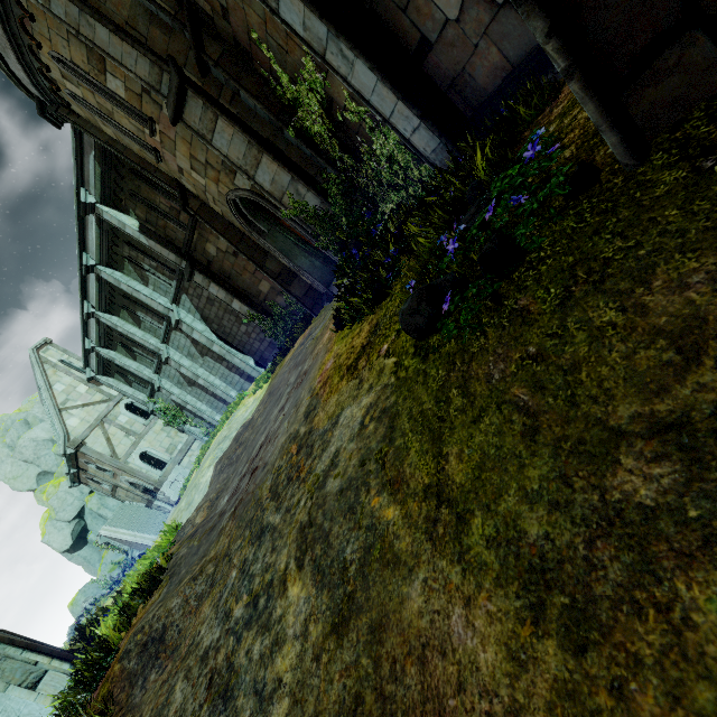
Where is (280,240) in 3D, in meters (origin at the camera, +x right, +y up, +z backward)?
(-2.43, 3.68, -11.17)

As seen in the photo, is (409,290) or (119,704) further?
(119,704)

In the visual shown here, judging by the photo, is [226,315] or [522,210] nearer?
[522,210]

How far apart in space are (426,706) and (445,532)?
56 cm

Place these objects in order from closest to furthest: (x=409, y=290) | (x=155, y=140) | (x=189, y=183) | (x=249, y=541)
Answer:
(x=409, y=290) < (x=249, y=541) < (x=155, y=140) < (x=189, y=183)

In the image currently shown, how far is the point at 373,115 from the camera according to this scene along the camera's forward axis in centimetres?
613

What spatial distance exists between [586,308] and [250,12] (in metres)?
7.79

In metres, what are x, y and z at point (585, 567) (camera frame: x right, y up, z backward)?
(0.67, -0.62, -1.06)

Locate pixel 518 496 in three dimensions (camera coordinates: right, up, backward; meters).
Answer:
(0.60, -0.52, -1.34)

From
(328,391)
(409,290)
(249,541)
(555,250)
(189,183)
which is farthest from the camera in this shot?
(189,183)

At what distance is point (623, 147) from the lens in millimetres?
1585

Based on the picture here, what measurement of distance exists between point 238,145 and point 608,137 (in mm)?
8366

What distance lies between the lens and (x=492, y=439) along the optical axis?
5.14 feet

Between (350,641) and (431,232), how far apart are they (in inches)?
126

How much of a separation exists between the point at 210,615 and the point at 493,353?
358cm

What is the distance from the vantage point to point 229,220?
11.6m

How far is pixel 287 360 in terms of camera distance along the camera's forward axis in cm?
1233

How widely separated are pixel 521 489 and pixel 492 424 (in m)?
0.33

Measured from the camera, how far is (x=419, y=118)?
472 cm

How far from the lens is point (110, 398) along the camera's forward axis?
2495 cm

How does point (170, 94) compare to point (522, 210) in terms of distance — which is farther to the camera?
point (170, 94)

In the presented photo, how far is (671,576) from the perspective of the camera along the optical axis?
2.96ft

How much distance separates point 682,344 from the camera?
45.7 inches
